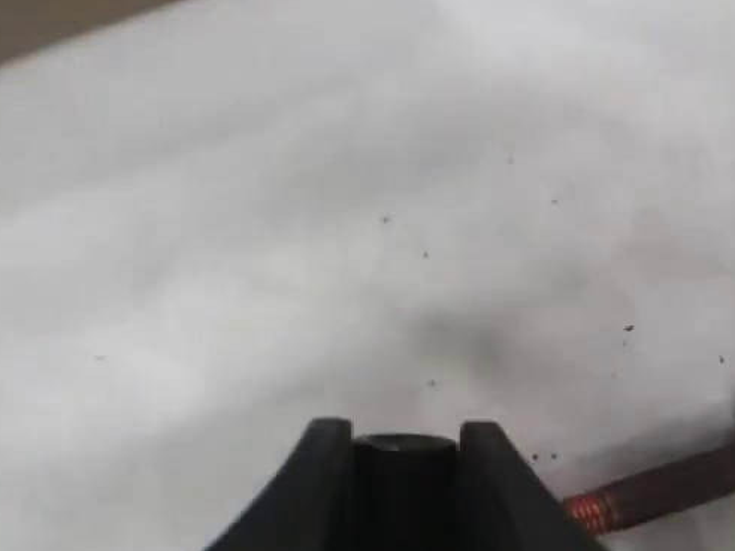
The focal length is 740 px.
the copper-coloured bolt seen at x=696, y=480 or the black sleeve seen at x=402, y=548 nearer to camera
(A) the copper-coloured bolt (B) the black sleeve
B

